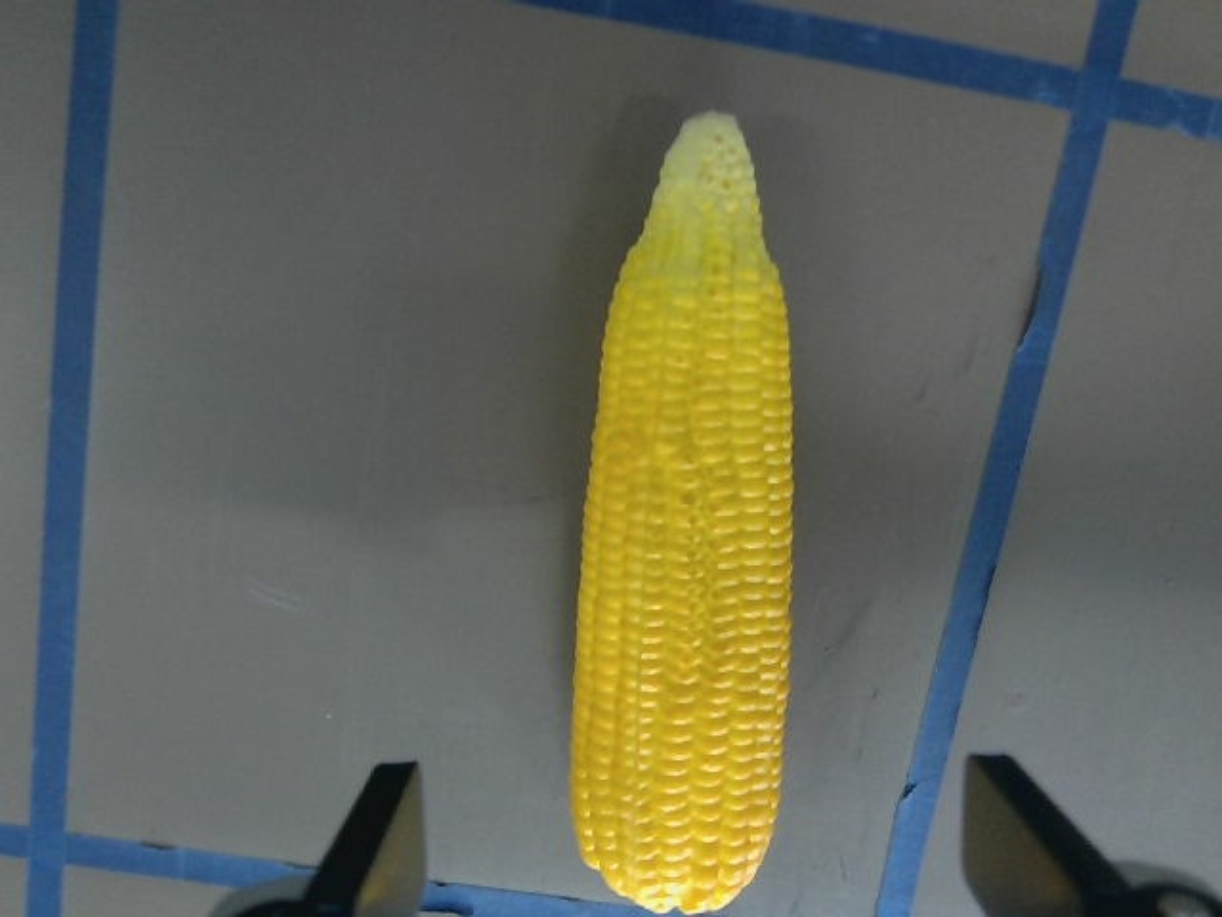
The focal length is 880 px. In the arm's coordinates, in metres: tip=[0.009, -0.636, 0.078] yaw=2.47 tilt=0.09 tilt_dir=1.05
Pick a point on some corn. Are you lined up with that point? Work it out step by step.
Corn: at (680, 682)
Spot straight below the gripper: (670, 694)
Offset right in the picture ≈ 0.002 m
Offset up in the picture ≈ 0.003 m
Picture right, in the arm's axes = (cos(yaw), sin(yaw)) = (cos(2.47), sin(2.47)) = (-0.783, 0.622)
Picture up, in the arm's axes = (-sin(yaw), cos(yaw)) = (-0.622, -0.783)
Move = offset right · picture right + offset up · picture up = 0.002 · (-0.783, 0.622) + 0.003 · (-0.622, -0.783) = (-0.003, -0.001) m
Goal = tip + move = (0.009, -0.636) + (-0.003, -0.001) = (0.006, -0.637) m
Distance to move = √((-0.003)² + (-0.001)²) = 0.003 m
Lined up (within 0.02 m)? 0.003 < 0.02, so yes
